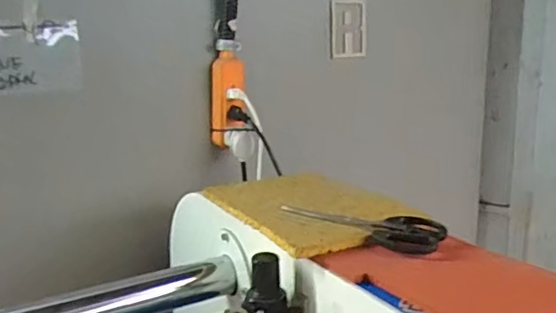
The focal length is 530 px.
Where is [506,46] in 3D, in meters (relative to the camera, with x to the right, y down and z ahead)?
(0.615, -0.296, 1.435)

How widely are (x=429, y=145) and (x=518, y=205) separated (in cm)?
36.4

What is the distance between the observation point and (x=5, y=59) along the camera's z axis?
804mm

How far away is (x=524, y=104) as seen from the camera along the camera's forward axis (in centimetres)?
146.0

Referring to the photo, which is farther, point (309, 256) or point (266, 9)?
point (266, 9)

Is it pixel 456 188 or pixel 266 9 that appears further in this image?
pixel 456 188

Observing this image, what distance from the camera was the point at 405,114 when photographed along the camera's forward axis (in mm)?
1307

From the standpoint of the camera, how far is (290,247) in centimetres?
51.2

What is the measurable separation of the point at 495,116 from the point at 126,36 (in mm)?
1041

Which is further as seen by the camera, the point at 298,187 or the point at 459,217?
the point at 459,217

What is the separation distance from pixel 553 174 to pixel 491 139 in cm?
18.3

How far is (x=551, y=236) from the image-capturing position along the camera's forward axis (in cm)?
146.9

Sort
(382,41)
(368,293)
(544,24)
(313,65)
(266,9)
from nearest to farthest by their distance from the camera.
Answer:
1. (368,293)
2. (266,9)
3. (313,65)
4. (382,41)
5. (544,24)

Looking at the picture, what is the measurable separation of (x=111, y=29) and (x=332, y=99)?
485mm

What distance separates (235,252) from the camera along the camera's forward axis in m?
0.679

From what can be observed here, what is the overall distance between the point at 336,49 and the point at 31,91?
23.96 inches

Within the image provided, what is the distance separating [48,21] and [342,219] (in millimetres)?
567

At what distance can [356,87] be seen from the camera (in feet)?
3.953

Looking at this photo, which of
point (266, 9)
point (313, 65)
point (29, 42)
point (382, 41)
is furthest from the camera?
point (382, 41)

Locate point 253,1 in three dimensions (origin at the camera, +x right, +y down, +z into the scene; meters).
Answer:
(-0.045, -0.286, 0.982)

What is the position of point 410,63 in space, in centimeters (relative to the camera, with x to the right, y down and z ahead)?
(32.1, -22.6, 129.6)

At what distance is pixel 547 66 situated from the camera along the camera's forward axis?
4.623 feet

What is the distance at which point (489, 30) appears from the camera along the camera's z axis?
4.674ft
